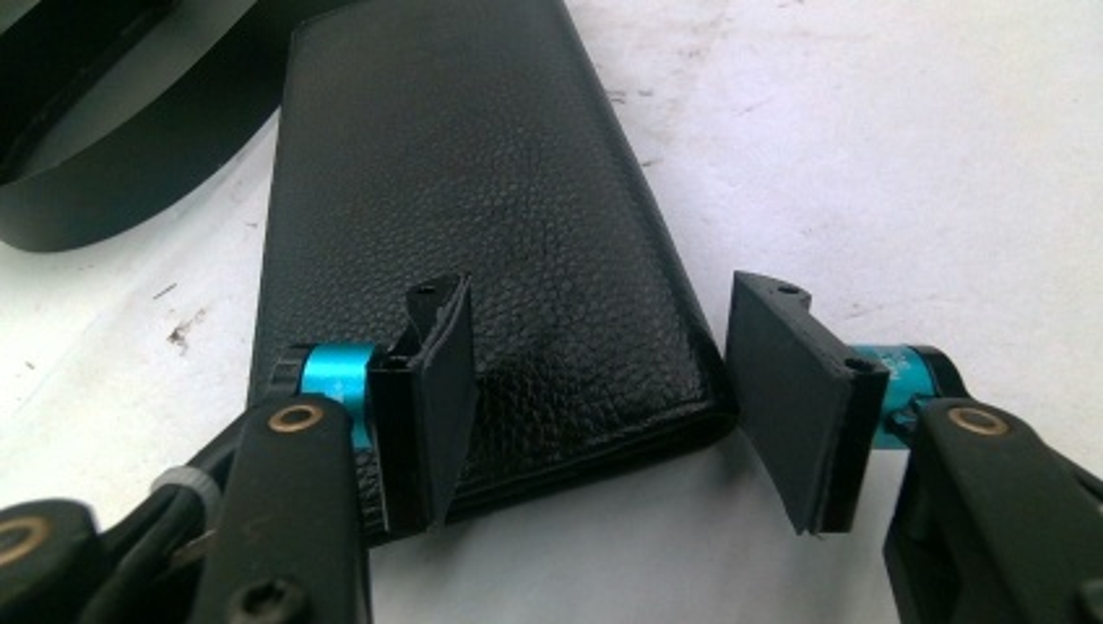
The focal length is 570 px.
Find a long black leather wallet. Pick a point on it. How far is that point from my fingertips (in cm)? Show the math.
Where the fingertips would meet: pixel (602, 322), depth ≈ 11.2 cm
Long black leather wallet: pixel (456, 167), depth ≈ 14.1 cm
Ahead = object depth - fingertip depth = 14.1 - 11.2 = 2.9 cm
Right of the fingertips ≈ -3.4 cm
Down from the fingertips ≈ -3.8 cm
Straight-line distance = sqrt(ahead^2 + right^2 + down^2) = sqrt(2.9^2 + (-3.4)^2 + (-3.8)^2) = 5.9 cm
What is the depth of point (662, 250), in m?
0.113
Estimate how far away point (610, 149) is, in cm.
13.0
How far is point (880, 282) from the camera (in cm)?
11.3
